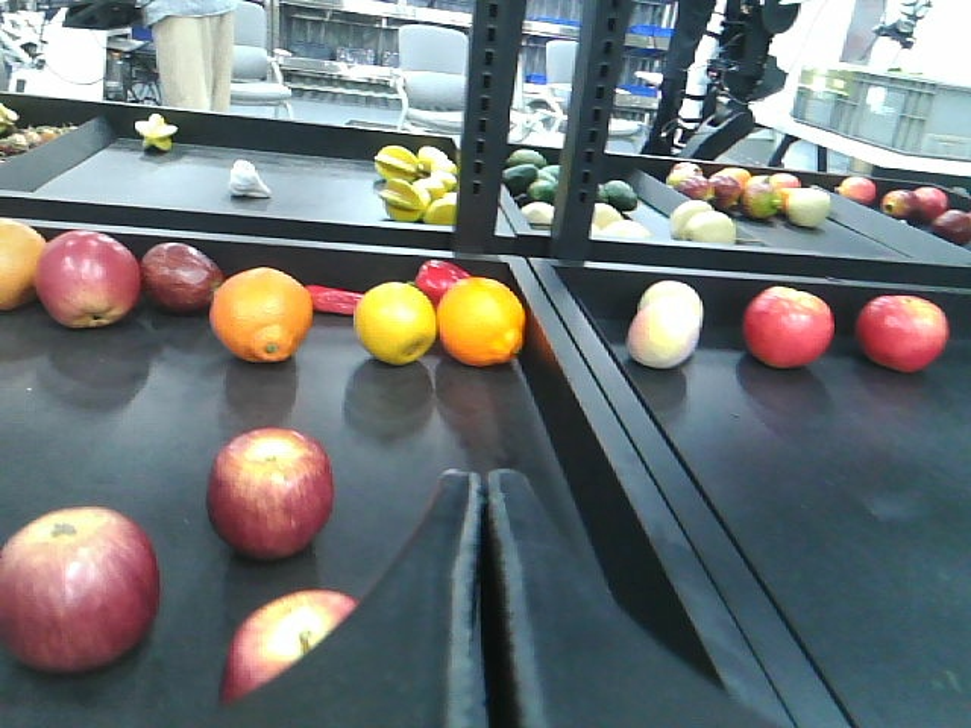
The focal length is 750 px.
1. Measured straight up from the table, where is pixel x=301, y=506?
54mm.
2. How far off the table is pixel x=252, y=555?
17mm.
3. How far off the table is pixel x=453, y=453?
0mm.
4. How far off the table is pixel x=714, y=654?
69mm.
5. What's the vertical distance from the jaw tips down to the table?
279mm.
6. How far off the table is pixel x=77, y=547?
77mm.
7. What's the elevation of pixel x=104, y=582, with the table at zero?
65mm.
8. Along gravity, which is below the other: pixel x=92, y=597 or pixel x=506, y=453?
Pixel x=506, y=453.
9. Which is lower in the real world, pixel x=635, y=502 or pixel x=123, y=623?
Pixel x=123, y=623.
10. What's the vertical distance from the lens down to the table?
356mm.
